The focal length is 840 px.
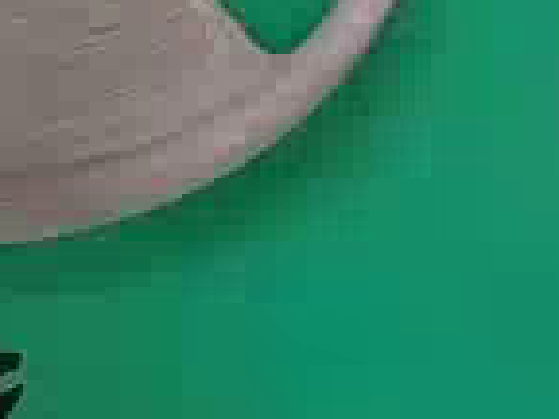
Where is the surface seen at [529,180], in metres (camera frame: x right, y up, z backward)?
(0.105, 0.012, -0.340)

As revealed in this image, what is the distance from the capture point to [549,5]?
35.5 centimetres

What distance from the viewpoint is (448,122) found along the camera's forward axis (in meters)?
0.333

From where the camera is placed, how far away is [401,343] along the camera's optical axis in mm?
315

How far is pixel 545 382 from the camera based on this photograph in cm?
33.0

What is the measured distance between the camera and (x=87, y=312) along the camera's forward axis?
0.932ft

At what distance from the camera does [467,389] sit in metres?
0.320

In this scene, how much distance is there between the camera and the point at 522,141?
341 mm

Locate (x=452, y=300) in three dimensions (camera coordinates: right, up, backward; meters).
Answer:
(0.067, -0.035, -0.323)

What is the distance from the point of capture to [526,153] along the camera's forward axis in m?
0.341

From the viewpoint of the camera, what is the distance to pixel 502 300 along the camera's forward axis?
33.0 cm
